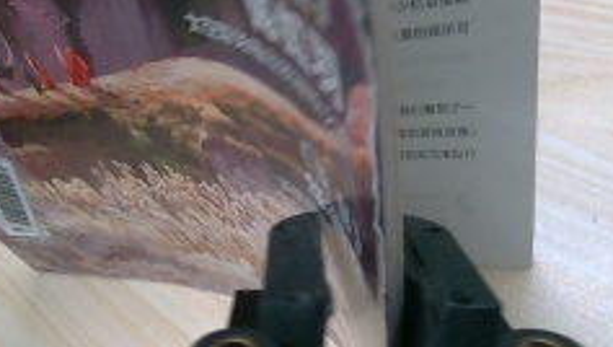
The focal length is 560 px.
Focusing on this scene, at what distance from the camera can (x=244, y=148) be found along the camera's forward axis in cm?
11.0

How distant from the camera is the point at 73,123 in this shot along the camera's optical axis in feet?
0.415

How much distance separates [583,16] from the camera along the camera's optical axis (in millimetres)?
221

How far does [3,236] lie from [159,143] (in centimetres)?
10.9

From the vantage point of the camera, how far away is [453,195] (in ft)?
0.484

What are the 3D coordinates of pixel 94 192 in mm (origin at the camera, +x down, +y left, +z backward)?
(6, 61, -161)

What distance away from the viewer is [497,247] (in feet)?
0.517

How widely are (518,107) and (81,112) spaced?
0.096 meters

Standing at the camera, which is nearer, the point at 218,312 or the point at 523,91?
the point at 523,91

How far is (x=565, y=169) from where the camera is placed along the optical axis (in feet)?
0.589

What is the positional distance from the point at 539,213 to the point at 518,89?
6.4 cm

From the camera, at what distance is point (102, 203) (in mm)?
163

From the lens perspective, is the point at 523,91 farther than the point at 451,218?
No

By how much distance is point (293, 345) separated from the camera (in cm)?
7.3

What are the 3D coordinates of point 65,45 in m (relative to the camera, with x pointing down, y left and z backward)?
(-0.021, 0.041, -0.097)

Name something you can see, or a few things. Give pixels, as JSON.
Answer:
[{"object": "magazine", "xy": [148, 81]}]

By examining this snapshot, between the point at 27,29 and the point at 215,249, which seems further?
the point at 215,249

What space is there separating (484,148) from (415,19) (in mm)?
37
